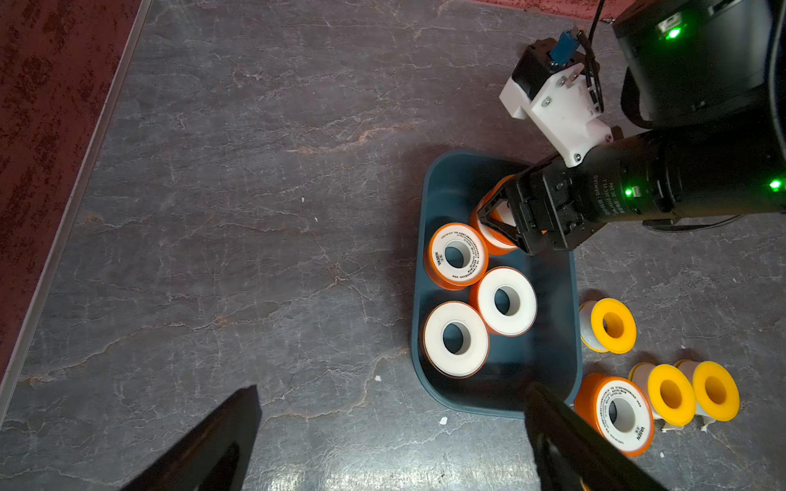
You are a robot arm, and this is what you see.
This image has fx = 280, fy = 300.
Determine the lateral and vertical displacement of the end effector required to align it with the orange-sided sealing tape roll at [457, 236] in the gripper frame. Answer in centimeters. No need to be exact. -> right: 8 cm; down: 5 cm
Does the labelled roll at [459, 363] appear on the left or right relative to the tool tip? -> right
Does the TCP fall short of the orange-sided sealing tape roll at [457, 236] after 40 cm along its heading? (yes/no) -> no
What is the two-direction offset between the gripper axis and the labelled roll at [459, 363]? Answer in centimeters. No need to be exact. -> right: 7 cm; down: 14 cm
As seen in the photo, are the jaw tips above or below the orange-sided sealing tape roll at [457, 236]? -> below
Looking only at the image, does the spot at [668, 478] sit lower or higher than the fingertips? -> lower
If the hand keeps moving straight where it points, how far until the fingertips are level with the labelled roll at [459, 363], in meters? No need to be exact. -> 0.14 m
